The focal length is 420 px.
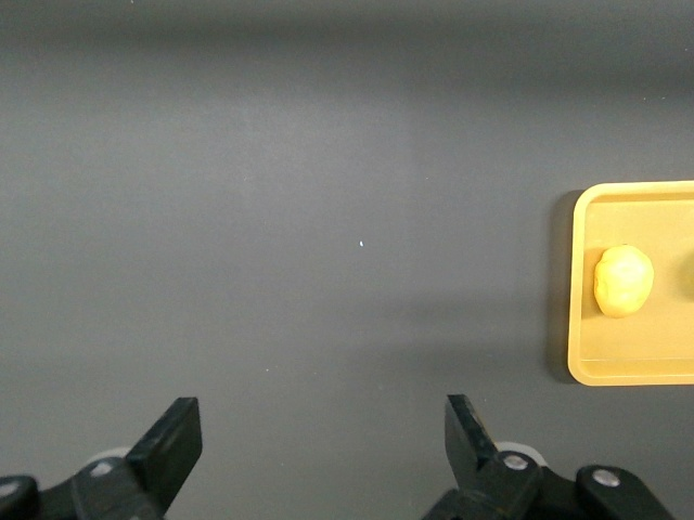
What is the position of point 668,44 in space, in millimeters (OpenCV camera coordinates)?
(391, -271, 514)

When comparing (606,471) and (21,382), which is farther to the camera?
(21,382)

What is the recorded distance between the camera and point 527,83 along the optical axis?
524 mm

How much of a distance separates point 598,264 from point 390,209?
0.28 meters

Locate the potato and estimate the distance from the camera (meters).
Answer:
(624,280), 0.513 meters

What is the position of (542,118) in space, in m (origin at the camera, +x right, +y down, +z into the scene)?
(0.244, -0.185, 0.529)

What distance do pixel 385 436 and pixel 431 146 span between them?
400mm

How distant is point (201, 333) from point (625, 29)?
669 millimetres

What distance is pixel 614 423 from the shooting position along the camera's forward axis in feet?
1.90

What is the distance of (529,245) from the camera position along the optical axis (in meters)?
0.55

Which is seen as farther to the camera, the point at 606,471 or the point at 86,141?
the point at 86,141

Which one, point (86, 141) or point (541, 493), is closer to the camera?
point (541, 493)

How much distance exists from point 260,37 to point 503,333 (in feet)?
1.63

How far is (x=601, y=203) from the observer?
0.54m

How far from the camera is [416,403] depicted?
583mm

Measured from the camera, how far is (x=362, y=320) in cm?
57.0

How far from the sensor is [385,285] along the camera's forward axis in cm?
56.3

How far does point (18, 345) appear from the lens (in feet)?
1.93
